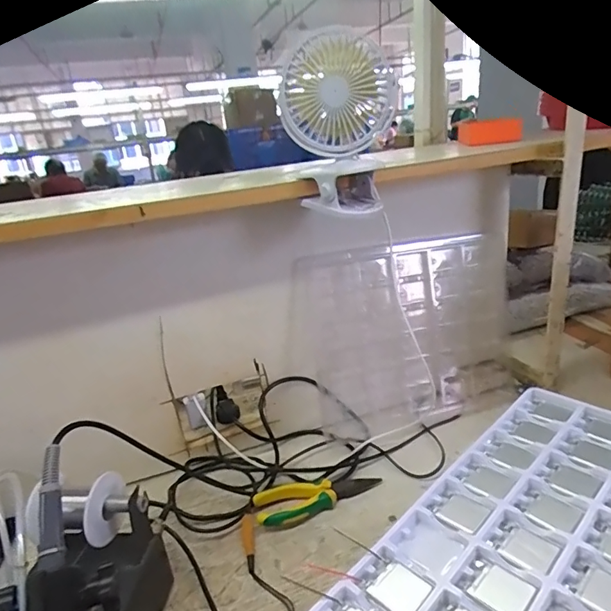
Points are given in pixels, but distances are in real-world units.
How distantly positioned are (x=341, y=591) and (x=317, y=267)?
38.4 centimetres

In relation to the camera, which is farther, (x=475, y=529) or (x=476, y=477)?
(x=476, y=477)

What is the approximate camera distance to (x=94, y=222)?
1.451 feet

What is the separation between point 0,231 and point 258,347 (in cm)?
31.8

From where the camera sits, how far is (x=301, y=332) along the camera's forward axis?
2.040 ft

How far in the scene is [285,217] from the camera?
56.0 cm

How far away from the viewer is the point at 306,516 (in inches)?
21.12

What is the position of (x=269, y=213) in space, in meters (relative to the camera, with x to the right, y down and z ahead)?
(-0.042, -0.107, 0.542)

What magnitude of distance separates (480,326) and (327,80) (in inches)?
16.40

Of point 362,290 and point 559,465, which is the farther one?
point 362,290

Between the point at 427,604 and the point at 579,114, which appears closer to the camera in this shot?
the point at 427,604

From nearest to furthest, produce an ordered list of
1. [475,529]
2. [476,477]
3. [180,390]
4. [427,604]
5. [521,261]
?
1. [427,604]
2. [475,529]
3. [476,477]
4. [180,390]
5. [521,261]

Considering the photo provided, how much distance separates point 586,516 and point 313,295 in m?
0.374

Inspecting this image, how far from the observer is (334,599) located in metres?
0.277

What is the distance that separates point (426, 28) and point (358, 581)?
2.523 feet

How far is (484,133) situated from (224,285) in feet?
1.396

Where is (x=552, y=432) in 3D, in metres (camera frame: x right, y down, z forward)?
(0.207, 0.107, 0.389)

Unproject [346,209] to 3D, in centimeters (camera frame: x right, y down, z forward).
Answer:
(4.2, -9.8, 47.7)

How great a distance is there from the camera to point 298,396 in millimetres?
656

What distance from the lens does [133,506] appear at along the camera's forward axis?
1.415 ft

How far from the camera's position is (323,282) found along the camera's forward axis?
0.598 meters

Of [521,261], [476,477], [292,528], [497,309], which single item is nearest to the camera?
[476,477]

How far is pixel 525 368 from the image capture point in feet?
2.387
